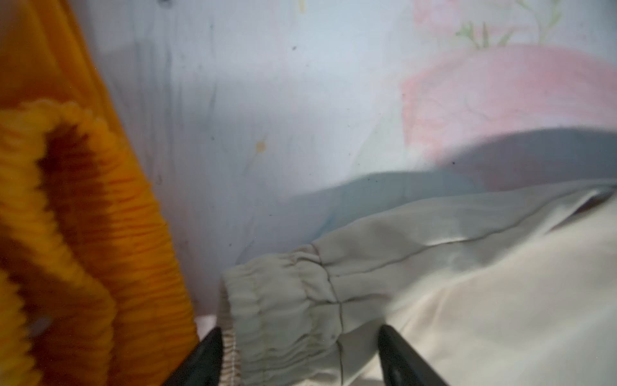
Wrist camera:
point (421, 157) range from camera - 4.4 inches.
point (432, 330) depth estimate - 4.2 inches.
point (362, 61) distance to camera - 4.1 inches.
